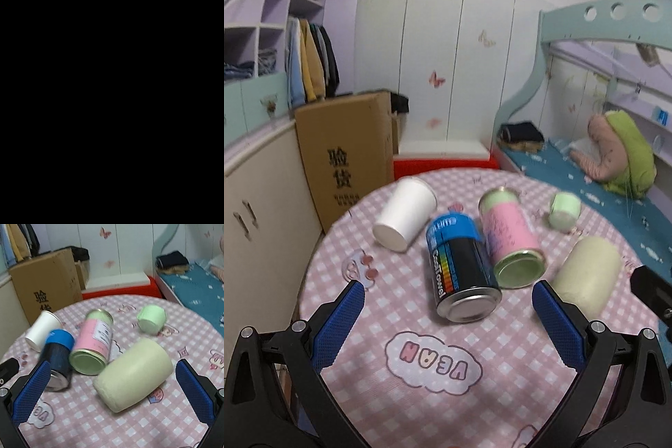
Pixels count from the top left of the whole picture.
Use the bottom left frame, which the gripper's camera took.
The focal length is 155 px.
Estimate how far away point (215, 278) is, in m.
1.238
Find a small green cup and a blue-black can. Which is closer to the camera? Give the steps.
Small green cup: at (151, 319), depth ≈ 31.8 cm
Blue-black can: at (56, 359), depth ≈ 24.3 cm
Compare the depths: 24.3 < 31.8
Answer: blue-black can
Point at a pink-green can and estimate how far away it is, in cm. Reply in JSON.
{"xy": [93, 345], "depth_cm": 25.3}
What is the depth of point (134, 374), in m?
0.189
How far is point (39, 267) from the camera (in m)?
0.923
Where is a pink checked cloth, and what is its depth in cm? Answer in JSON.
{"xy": [125, 441], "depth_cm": 16.2}
